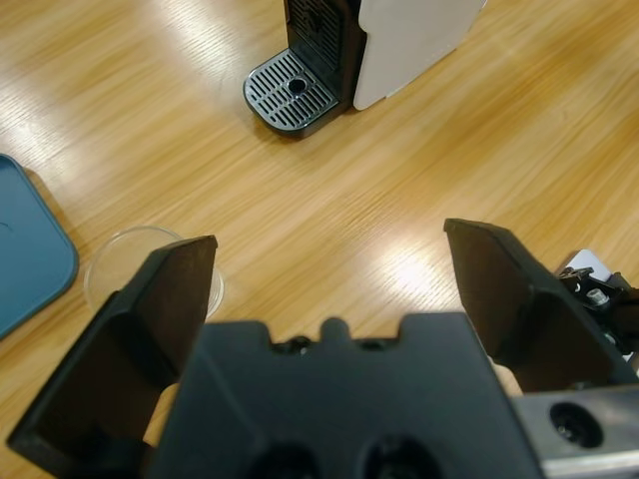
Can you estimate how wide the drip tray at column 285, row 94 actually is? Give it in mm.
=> Around 82 mm, I'd say.
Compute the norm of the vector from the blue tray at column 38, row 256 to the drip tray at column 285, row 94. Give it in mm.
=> Roughly 284 mm.
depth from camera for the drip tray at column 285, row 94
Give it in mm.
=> 304 mm.
